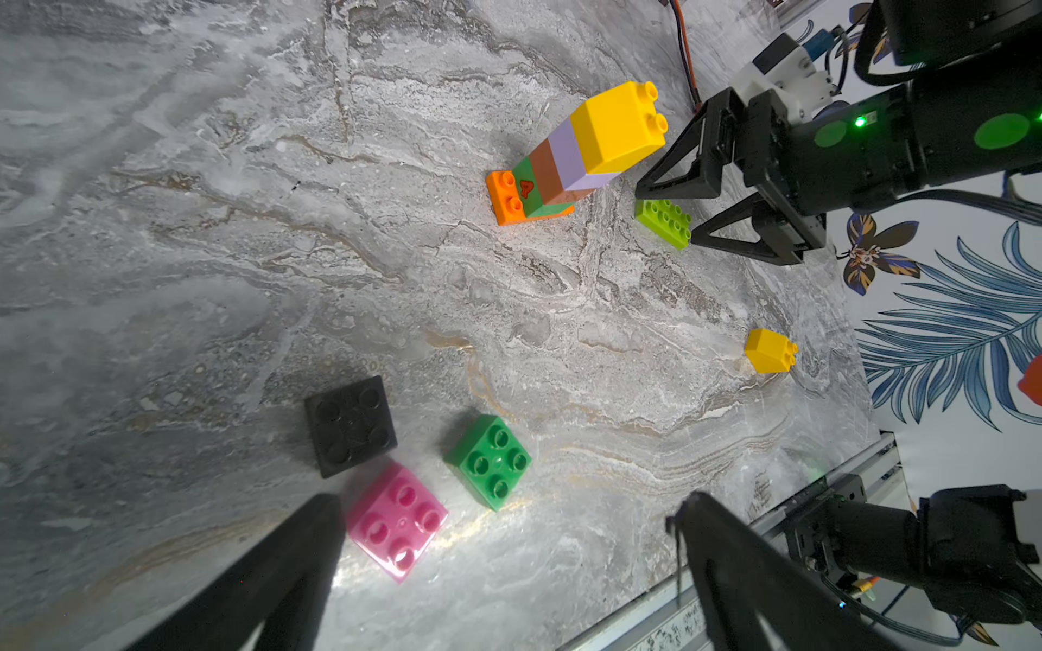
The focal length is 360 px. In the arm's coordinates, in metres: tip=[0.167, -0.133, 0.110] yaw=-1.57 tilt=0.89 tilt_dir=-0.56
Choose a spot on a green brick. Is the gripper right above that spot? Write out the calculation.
Green brick: pixel (490, 457)
Where the gripper would land: (407, 468)
Error right in the image ≈ 0.043 m
Error up in the image ≈ 0.002 m
Image right, in the arm's axes = (cos(yaw), sin(yaw)) = (cos(-1.57), sin(-1.57)) = (0.001, -1.000)
Image up, in the arm's axes = (-sin(yaw), cos(yaw)) = (1.000, 0.001)
Move = error right × image right + error up × image up = 0.043 × (0.001, -1.000) + 0.002 × (1.000, 0.001) = (0.002, -0.043) m
Target = tip + move = (0.167, -0.133) + (0.002, -0.043) = (0.169, -0.176) m
Length of the move = √(0.002² + (-0.043)²) = 0.043 m
Lined up (within 0.02 m)? 0.043 ≥ 0.02, so no
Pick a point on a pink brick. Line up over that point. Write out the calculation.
Pink brick: pixel (396, 518)
Where the gripper would land: (407, 468)
Error right in the image ≈ -0.003 m
Error up in the image ≈ -0.019 m
Image right, in the arm's axes = (cos(yaw), sin(yaw)) = (cos(-1.57), sin(-1.57)) = (0.001, -1.000)
Image up, in the arm's axes = (-sin(yaw), cos(yaw)) = (1.000, 0.001)
Move = error right × image right + error up × image up = -0.003 × (0.001, -1.000) + (-0.019) × (1.000, 0.001) = (-0.019, 0.003) m
Target = tip + move = (0.167, -0.133) + (-0.019, 0.003) = (0.148, -0.130) m
Length of the move = √((-0.019)² + 0.003²) = 0.019 m
Lined up before the move (within 0.02 m)? 0.019 < 0.02, so yes
